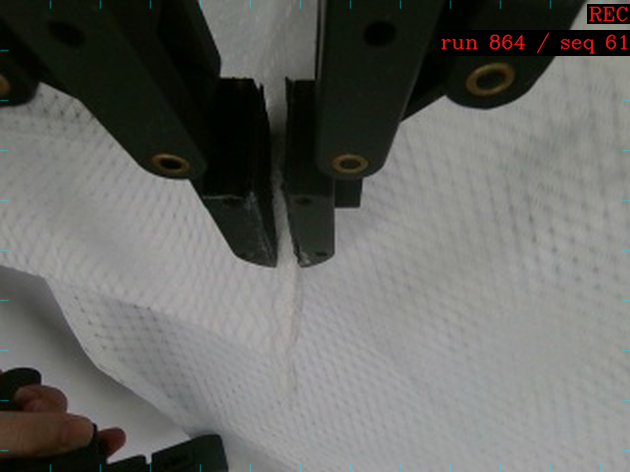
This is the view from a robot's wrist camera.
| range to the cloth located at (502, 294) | 0.16 meters |
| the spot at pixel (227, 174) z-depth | 0.08 meters |
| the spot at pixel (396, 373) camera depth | 0.20 meters |
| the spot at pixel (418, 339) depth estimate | 0.19 meters |
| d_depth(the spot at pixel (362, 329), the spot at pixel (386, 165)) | 0.04 meters |
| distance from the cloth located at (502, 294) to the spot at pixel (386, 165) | 0.07 meters |
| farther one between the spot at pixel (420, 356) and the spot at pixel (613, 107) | The spot at pixel (420, 356) |
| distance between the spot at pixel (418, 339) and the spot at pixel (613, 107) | 0.11 meters |
